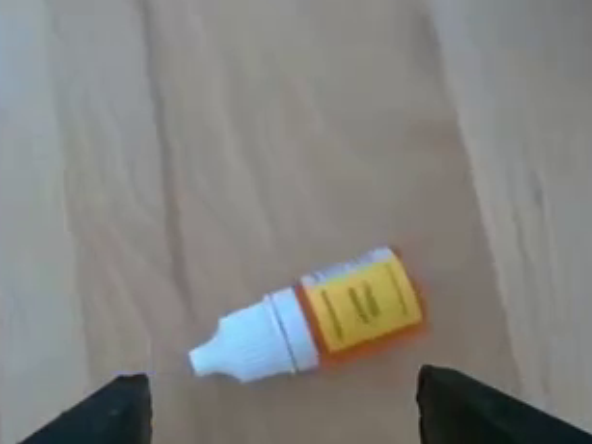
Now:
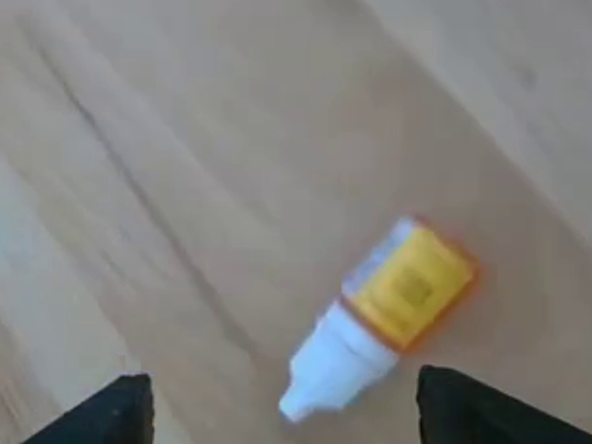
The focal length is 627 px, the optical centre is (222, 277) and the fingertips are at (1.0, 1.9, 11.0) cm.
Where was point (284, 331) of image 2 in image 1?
[226, 292]
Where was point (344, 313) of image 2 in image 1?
[293, 299]
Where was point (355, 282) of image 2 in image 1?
[317, 278]
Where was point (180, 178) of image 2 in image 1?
[202, 114]
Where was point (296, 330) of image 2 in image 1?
[238, 297]
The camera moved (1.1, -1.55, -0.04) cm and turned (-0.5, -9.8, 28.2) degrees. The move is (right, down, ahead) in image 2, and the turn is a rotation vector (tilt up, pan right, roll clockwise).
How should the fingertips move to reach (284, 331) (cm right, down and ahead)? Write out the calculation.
Same point in image 1: (226, 292)
Lens distortion: small
Without the rotation = (226, 292) rotated by (0.5, 9.8, -28.2) degrees = (336, 257)
Shift in y = 257 - 331 = -74 px
Pixels from centre = 257 - 277 = -20 px
Depth = (focal length * move down - pixels from centre * move ahead) / shift = (627 * (-1.55) - (-20) * (-0.04)) / (-74) = (-971.85 - 0.8) / (-74) = -972.65 / (-74) = 13.1 cm
Right of the camera = (x - centre x) * depth / focal length = (284 - 222) * 13.1 / 627 = 1.3 cm
Down from the camera = (y - centre y) * depth / focal length = (331 - 277) * 13.1 / 627 = 1.1 cm
Offset = (right, down, depth) - fingertips = (1.3, 1.1, 13.1) - (1.0, 1.9, 11.0) = (0.3, -0.8, 2.1) cm
Is that point where the fingertips would close? no
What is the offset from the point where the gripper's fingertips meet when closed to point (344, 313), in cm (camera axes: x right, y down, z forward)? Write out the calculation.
Same point in image 1: (293, 299)
Lens distortion: small
Without the rotation = (293, 299) rotated by (0.5, 9.8, -28.2) degrees = (401, 230)
Shift in y = 230 - 313 = -83 px
Pixels from centre = 230 - 277 = -47 px
Depth = (focal length * move down - pixels from centre * move ahead) / shift = (627 * (-1.55) - (-47) * (-0.04)) / (-83) = (-971.85 - 1.88) / (-83) = -973.73 / (-83) = 11.7 cm
Right of the camera = (x - centre x) * depth / focal length = (344 - 222) * 11.7 / 627 = 2.3 cm
Down from the camera = (y - centre y) * depth / focal length = (313 - 277) * 11.7 / 627 = 0.7 cm
Offset = (right, down, depth) - fingertips = (2.3, 0.7, 11.7) - (1.0, 1.9, 11.0) = (1.3, -1.2, 0.7) cm
Is that point where the fingertips would close? maybe
